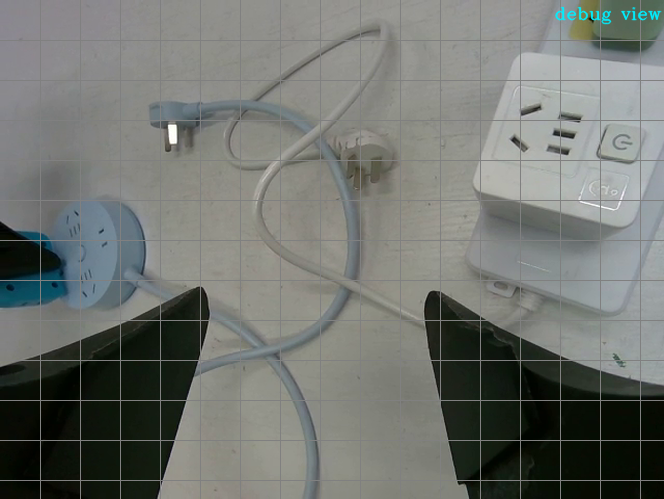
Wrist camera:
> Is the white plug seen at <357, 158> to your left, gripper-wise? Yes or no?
no
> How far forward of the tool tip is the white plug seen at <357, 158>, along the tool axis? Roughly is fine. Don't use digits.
thirteen centimetres
